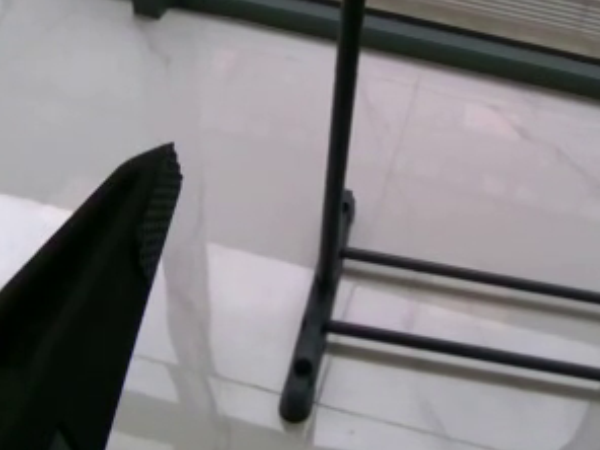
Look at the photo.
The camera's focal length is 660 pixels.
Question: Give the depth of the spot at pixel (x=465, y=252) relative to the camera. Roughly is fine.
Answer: Its depth is about 106 centimeters.

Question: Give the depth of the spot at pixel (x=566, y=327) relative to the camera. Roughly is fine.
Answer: Its depth is about 96 centimeters.

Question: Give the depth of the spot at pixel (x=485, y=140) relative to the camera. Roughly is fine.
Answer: Its depth is about 129 centimeters.

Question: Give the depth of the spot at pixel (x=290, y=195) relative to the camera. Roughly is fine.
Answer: Its depth is about 115 centimeters.

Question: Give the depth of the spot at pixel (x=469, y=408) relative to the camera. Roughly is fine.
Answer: Its depth is about 87 centimeters.

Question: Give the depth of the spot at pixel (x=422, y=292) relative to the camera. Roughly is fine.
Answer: Its depth is about 101 centimeters.

